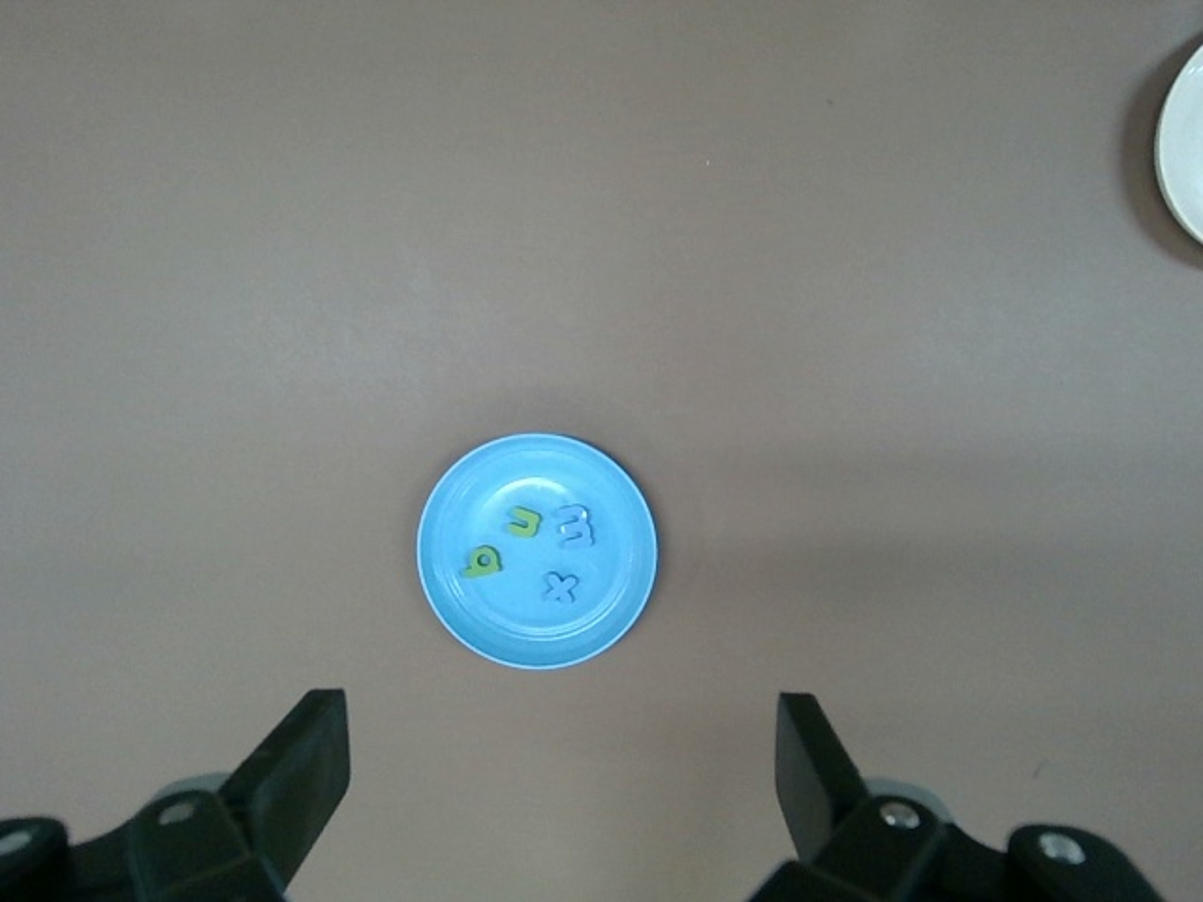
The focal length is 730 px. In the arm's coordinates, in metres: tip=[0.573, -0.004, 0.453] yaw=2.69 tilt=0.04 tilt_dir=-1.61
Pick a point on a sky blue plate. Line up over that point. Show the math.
Sky blue plate: at (606, 474)
Spot straight below the gripper: (604, 503)
Offset right in the image ~ 0.003 m
Offset up in the image ~ 0.025 m
Image right, in the arm's axes = (cos(yaw), sin(yaw)) = (cos(2.69), sin(2.69)) = (-0.900, 0.436)
Image up, in the arm's axes = (-sin(yaw), cos(yaw)) = (-0.436, -0.900)
Move = offset right * image right + offset up * image up = 0.003 * (-0.900, 0.436) + 0.025 * (-0.436, -0.900) = (-0.014, -0.021) m
Goal = tip + move = (0.573, -0.004) + (-0.014, -0.021) = (0.559, -0.025) m
Distance to move = sqrt((-0.014)**2 + (-0.021)**2) = 0.025 m
Lined up before the move (within 0.02 m)? 0.025 >= 0.02, so no
